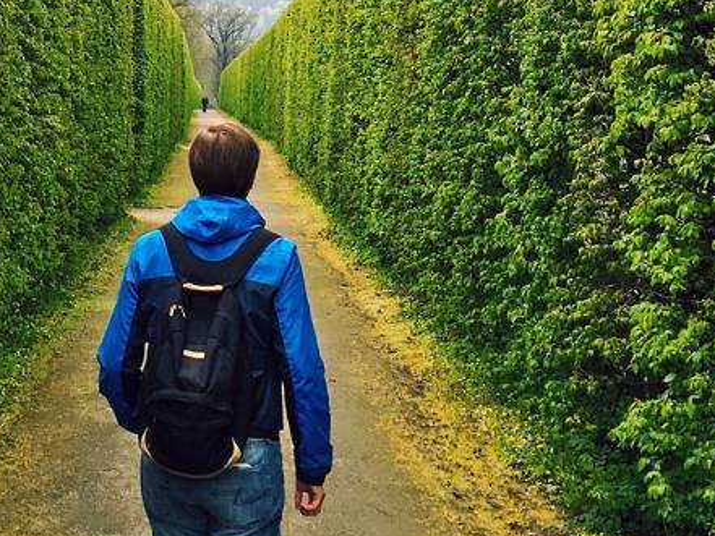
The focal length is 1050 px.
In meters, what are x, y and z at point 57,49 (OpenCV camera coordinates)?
(-3.11, -2.27, 10.58)

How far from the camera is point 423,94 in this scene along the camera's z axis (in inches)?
382

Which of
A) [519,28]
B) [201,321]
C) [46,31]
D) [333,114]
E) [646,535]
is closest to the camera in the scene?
[201,321]

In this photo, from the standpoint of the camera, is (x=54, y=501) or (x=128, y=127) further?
(x=128, y=127)

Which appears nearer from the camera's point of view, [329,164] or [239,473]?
[239,473]

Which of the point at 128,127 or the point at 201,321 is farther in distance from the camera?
the point at 128,127

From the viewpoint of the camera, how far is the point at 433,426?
24.4ft

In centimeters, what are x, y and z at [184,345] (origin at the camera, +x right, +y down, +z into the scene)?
(-48, 21, 284)

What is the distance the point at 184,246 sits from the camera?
293 cm

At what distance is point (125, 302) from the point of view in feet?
9.83

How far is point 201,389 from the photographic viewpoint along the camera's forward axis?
2.79 metres

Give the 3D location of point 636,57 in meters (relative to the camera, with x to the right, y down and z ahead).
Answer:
(1.21, -0.94, 4.87)

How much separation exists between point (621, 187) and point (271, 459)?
2987 mm

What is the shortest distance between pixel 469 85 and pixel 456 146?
67cm

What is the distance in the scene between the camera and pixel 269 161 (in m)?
29.6

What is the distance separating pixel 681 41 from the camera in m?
4.71

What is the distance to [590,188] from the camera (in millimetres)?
5614

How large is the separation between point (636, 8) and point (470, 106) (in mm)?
3172

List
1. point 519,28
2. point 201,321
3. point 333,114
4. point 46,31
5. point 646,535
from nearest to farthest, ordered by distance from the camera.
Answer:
1. point 201,321
2. point 646,535
3. point 519,28
4. point 46,31
5. point 333,114

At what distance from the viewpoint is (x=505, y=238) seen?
6733mm

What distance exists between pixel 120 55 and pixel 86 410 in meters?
10.3

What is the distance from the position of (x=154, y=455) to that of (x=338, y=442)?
13.1ft

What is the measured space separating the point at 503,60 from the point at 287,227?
1027 cm
